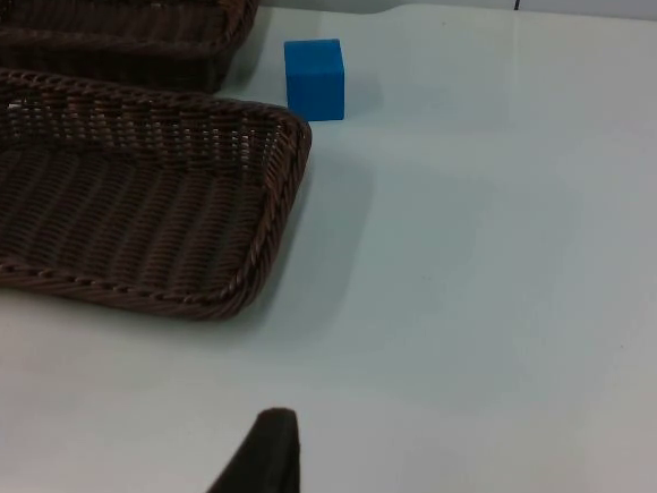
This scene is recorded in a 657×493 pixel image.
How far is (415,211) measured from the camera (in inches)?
21.09

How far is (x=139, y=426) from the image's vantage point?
415mm

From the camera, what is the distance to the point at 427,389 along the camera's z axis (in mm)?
431

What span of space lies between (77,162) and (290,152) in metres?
0.182

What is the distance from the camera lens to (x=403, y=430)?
41.2 cm

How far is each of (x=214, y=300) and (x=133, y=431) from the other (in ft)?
0.302

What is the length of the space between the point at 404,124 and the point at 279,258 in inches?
7.33

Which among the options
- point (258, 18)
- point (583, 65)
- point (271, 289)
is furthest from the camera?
point (258, 18)

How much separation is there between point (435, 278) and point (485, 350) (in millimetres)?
67

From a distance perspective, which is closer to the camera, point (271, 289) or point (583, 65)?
point (271, 289)

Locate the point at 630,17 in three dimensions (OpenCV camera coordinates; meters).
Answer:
(0.307, -0.232, 0.715)

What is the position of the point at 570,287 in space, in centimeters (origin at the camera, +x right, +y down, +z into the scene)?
(16.9, 2.9, 48.5)

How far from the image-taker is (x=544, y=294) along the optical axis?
480 mm

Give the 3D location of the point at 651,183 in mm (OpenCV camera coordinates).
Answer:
(256, -50, 555)

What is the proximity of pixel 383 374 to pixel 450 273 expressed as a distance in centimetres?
9.8

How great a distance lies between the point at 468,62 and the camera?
66.7 centimetres

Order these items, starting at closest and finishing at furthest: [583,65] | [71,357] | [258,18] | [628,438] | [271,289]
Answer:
[628,438]
[71,357]
[271,289]
[583,65]
[258,18]

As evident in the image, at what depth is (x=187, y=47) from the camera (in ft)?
1.845

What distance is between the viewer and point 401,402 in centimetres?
42.4

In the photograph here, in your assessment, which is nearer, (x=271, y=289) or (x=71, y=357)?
(x=71, y=357)

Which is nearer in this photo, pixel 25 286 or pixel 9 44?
pixel 25 286

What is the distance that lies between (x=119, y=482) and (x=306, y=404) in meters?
0.116

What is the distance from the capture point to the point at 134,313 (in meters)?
0.471
